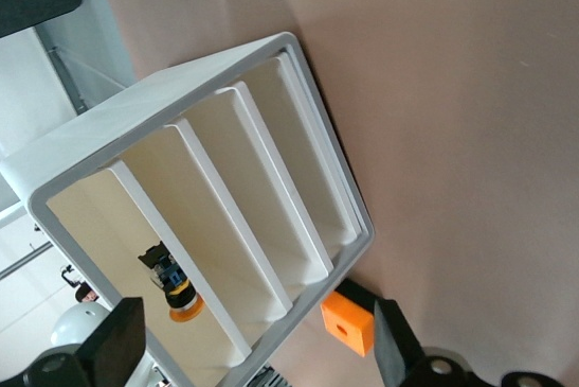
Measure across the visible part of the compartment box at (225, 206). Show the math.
True size ≈ 28.6 cm
Edge pixels: (101, 294), (334, 130)
Apparent size = sqrt((334 - 101)^2 + (294 - 130)^2) = 285 px
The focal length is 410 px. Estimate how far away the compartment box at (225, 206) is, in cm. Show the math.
Depth = focal length * true size / apparent size = 410 * 28.6 / 285 = 41.1 cm
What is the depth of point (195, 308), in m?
0.413
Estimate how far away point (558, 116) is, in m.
0.292
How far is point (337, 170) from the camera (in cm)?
48.8
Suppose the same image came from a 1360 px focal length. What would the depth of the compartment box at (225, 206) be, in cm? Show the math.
Depth = focal length * true size / apparent size = 1360 * 28.6 / 285 = 136.5 cm
